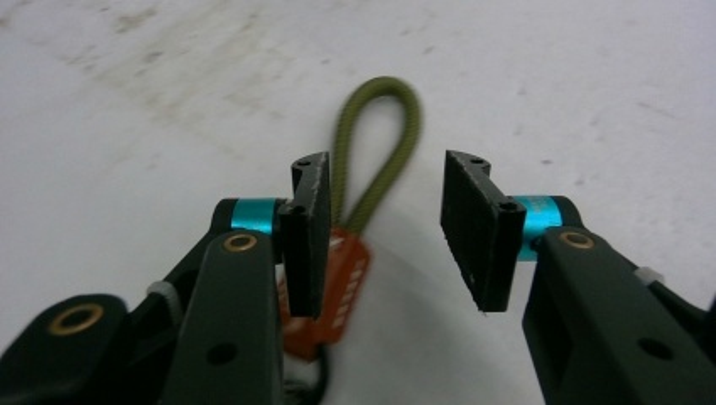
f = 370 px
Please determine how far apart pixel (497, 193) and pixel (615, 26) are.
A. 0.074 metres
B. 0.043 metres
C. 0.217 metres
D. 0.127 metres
D
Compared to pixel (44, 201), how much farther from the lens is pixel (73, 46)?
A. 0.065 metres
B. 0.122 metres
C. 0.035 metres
C
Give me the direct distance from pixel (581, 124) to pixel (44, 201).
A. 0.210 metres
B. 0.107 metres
A
